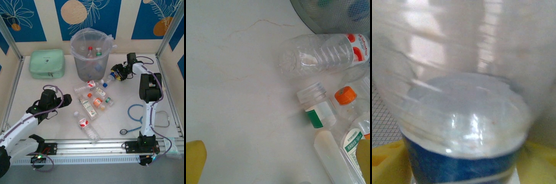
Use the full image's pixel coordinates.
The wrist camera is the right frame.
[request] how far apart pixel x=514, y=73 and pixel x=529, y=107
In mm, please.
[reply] ~20 mm
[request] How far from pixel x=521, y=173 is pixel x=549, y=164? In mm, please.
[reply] ~23 mm
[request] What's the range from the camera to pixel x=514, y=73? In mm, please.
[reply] ~79 mm
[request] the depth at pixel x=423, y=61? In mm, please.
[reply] ~130 mm
